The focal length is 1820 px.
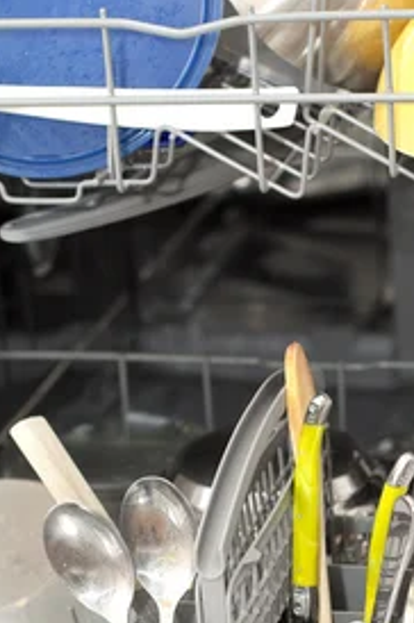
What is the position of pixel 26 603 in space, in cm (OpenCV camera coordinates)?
(-11, 18, 113)

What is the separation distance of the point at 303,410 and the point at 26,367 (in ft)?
1.75

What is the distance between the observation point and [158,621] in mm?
988

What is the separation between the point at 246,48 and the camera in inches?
40.1

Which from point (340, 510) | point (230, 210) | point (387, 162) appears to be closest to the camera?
point (387, 162)

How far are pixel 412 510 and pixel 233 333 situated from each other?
2.06ft

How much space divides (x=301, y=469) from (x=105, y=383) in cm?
60

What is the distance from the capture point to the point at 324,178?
166cm

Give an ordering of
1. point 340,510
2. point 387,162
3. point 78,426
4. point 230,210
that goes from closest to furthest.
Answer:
1. point 387,162
2. point 340,510
3. point 78,426
4. point 230,210

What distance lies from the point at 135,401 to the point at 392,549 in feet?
1.93

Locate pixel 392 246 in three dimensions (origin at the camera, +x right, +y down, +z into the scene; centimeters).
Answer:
(15, -5, 150)

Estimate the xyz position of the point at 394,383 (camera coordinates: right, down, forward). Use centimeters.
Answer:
(16, 6, 150)

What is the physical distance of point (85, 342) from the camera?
156 cm

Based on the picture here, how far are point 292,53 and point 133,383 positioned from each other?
1.93ft

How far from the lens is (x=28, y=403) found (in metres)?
1.47

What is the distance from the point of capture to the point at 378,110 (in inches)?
38.1

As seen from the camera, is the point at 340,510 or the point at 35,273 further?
the point at 35,273

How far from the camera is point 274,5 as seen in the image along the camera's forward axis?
1.05m

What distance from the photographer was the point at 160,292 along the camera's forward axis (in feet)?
5.48

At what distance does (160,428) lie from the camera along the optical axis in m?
1.48

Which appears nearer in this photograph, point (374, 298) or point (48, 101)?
point (48, 101)

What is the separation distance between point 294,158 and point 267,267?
1.69 ft
